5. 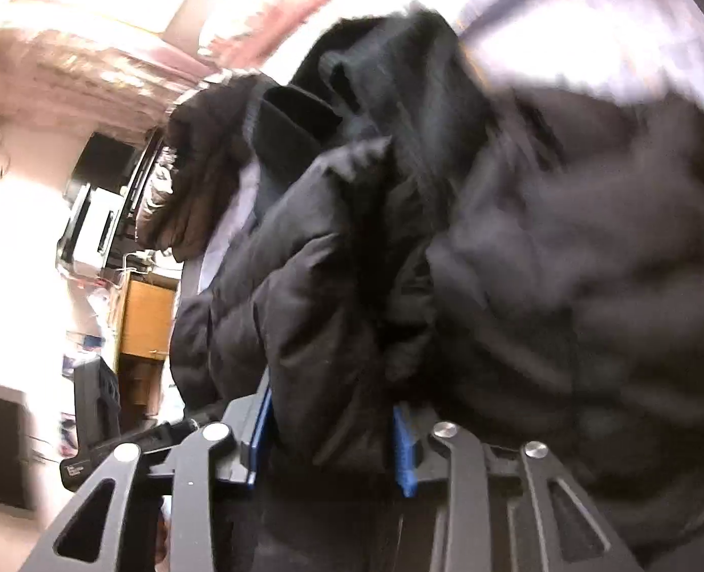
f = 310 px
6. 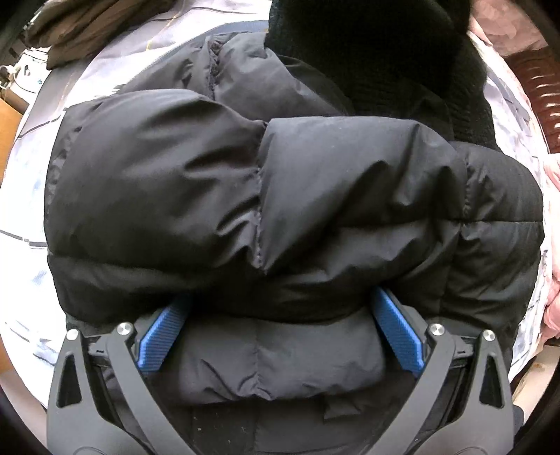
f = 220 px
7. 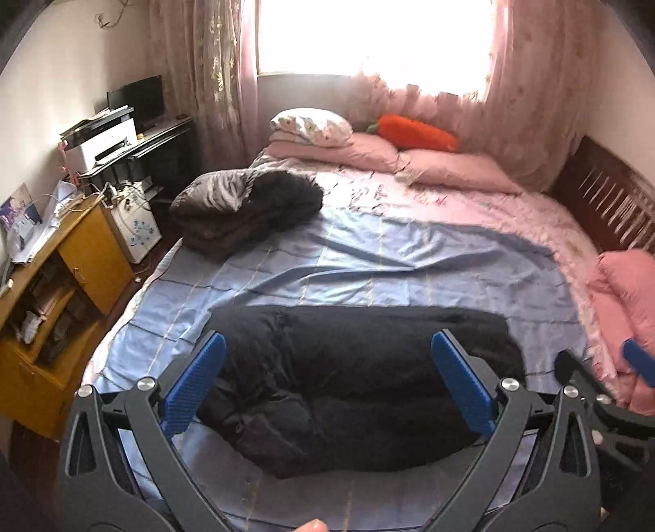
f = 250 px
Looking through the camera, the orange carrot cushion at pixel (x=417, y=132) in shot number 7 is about 1167 mm away.
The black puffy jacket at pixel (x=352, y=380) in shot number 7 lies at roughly 319 mm from the camera.
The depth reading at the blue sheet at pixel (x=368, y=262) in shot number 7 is 667 mm.
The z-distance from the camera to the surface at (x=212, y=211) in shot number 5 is 544 mm.
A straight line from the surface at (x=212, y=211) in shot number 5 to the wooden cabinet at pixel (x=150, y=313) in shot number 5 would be 886 mm long.
